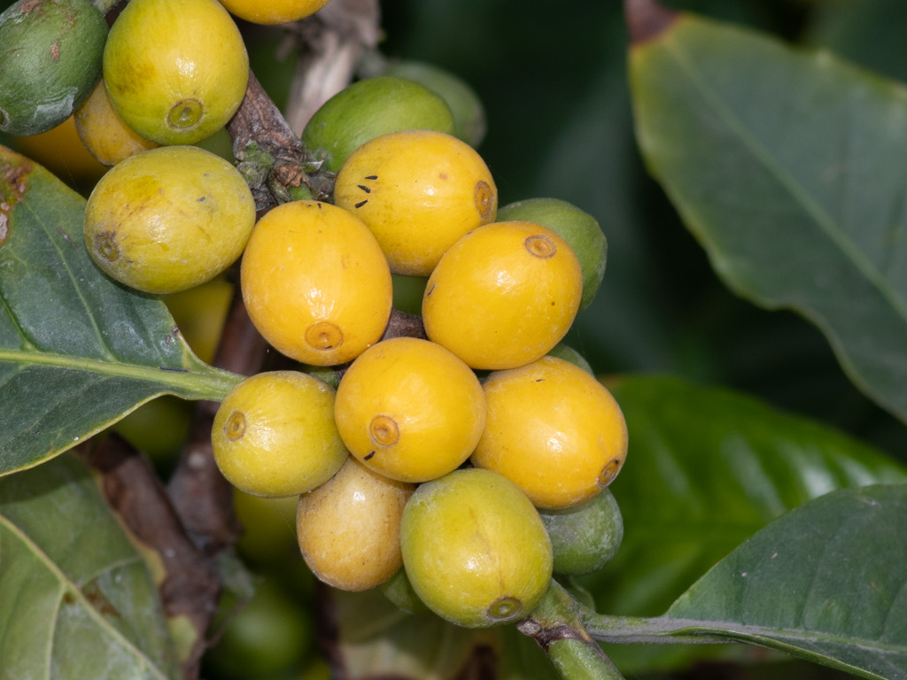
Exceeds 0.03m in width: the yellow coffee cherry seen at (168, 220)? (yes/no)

No

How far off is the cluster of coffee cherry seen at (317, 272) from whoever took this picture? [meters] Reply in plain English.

The camera is separated from the cluster of coffee cherry seen at (317, 272) by 0.15m.

